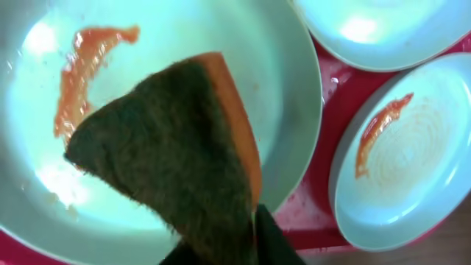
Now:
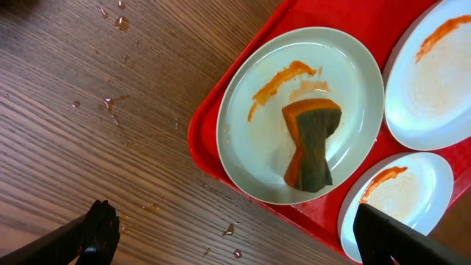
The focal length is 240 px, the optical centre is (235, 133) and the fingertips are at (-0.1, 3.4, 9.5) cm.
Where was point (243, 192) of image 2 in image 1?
out of view
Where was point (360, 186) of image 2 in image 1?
[343, 156]
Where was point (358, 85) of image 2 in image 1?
[238, 10]
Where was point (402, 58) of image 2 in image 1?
out of view
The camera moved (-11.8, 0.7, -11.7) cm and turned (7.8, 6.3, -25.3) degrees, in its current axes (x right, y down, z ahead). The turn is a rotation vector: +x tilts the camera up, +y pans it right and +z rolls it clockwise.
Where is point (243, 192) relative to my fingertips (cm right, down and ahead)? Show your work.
Same point in image 1: out of view, so can't triangulate
Depth by eye: about 25.2 cm
Right of the camera = (x - centre x) * depth / focal length = (243 - 235) * 25.2 / 240 = 0.8 cm
Down from the camera = (y - centre y) * depth / focal length = (192 - 133) * 25.2 / 240 = 6.2 cm
Offset = (right, down, depth) - fingertips = (0.8, 6.2, 25.2) - (-0.1, 3.4, 9.5) = (0.9, 2.8, 15.7) cm
Between the fingers? no
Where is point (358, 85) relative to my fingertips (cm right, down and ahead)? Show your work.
Same point in image 1: (238, 10)
Lens distortion: small
Without the rotation = (238, 10) rotated by (-7.8, -6.3, 25.3) degrees = (255, 55)
Disparity in x = 255 - 358 = -103 px
Pixels from centre = 255 - 235 = 20 px
Depth = (focal length * move right - pixels from centre * move ahead) / disparity = (240 * (-11.8) - 20 * (-11.7)) / (-103) = (-2832 - (-234)) / (-103) = -2598 / (-103) = 25.2 cm
Right of the camera = (x - centre x) * depth / focal length = (358 - 235) * 25.2 / 240 = 12.9 cm
Down from the camera = (y - centre y) * depth / focal length = (85 - 133) * 25.2 / 240 = -5.0 cm
Offset = (right, down, depth) - fingertips = (12.9, -5.0, 25.2) - (-0.1, 3.4, 9.5) = (13.0, -8.4, 15.7) cm
Between the fingers? no
